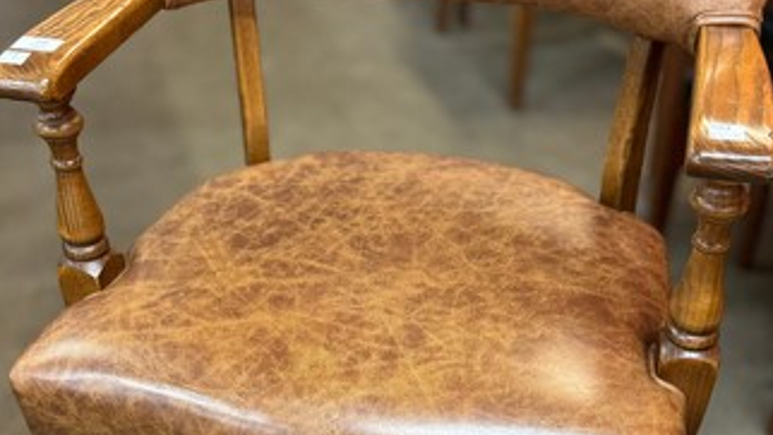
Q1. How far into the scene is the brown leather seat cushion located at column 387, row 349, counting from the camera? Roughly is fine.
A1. 1.4 metres.

